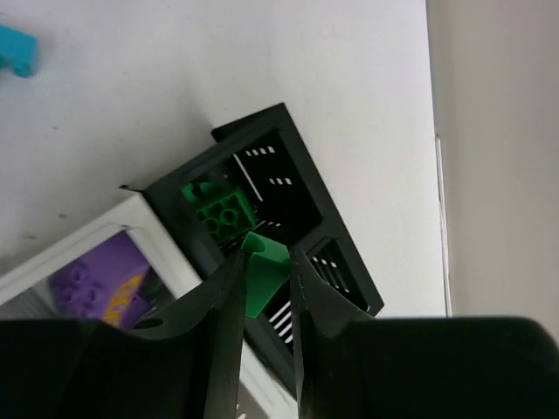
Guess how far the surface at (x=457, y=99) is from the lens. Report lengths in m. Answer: ~0.515 m.
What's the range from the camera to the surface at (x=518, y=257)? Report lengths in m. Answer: ~0.489 m.
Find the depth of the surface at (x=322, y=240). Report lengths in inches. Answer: ~9.9 in.
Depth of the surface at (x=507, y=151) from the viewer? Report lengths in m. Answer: ~0.471 m.
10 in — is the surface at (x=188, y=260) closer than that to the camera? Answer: Yep.
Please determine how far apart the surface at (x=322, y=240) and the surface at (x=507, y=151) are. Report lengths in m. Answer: ~0.372 m.
